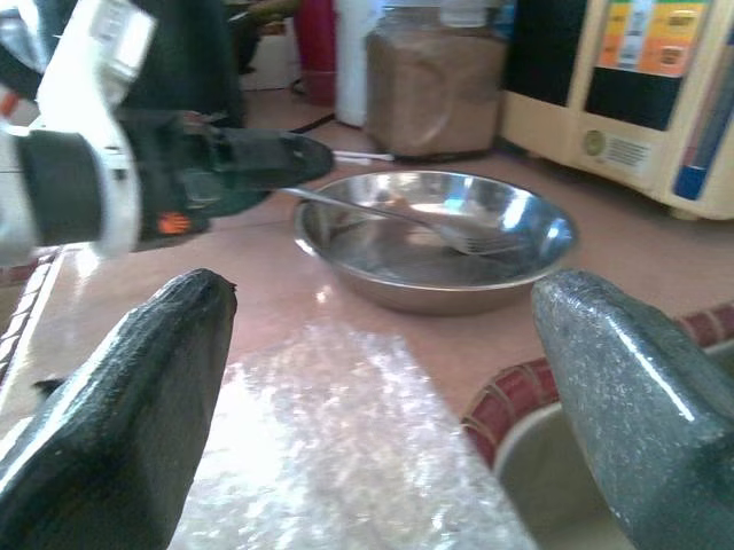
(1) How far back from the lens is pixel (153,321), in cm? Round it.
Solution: Approximately 7 centimeters.
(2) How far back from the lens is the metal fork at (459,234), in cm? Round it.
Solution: Approximately 32 centimeters.
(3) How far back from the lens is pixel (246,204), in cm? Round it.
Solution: Approximately 25 centimeters.
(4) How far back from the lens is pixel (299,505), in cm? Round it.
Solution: Approximately 13 centimeters.
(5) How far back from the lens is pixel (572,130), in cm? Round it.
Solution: Approximately 37 centimeters.
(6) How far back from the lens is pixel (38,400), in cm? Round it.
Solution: Approximately 19 centimeters.
